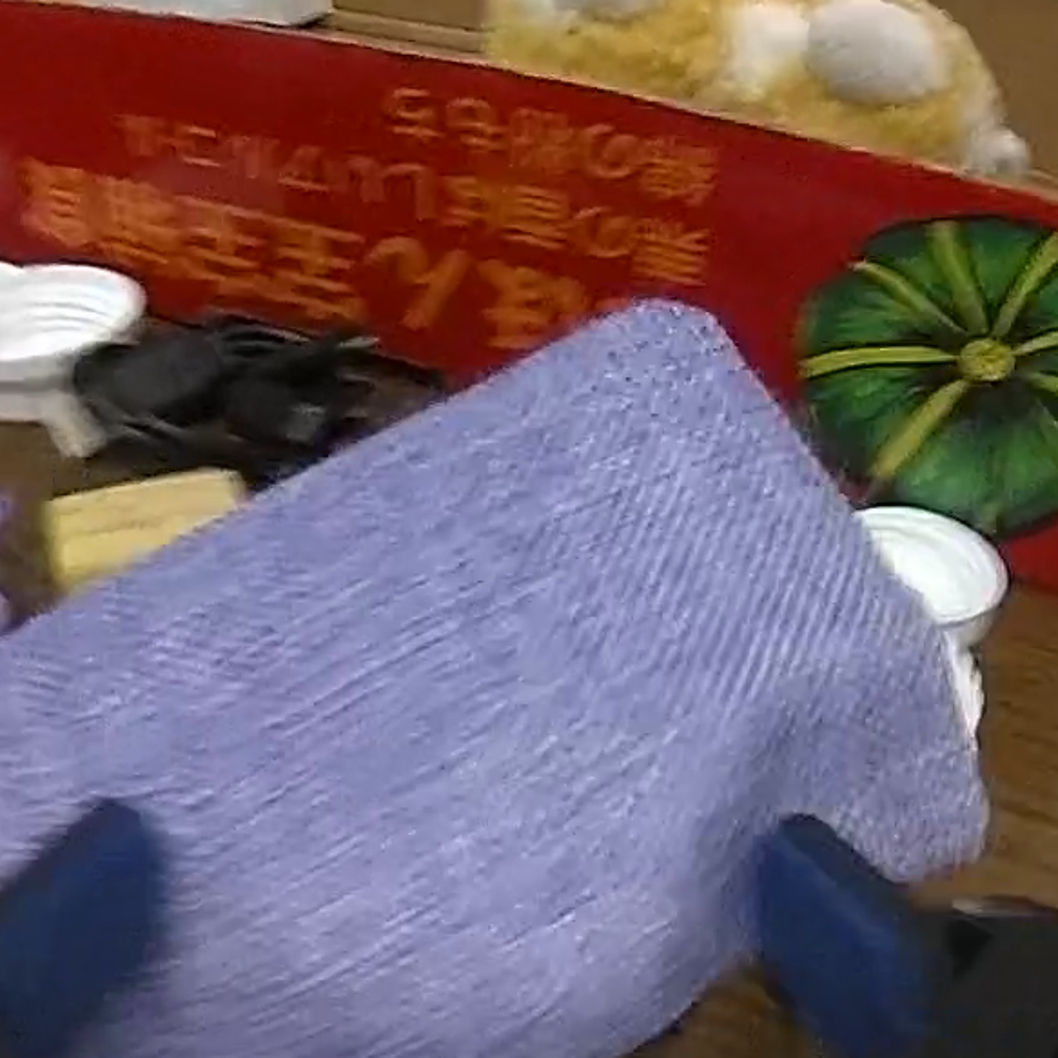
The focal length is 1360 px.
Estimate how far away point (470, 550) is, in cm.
16.7
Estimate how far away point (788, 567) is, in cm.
16.6
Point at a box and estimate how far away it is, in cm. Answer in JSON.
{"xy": [352, 171], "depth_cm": 24.0}
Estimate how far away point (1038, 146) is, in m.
0.386
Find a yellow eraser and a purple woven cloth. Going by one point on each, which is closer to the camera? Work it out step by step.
Yellow eraser: pixel (100, 523), depth ≈ 20.8 cm
Purple woven cloth: pixel (463, 728), depth ≈ 15.6 cm
Comparison: 15.6 < 20.8
Closer to the camera: purple woven cloth
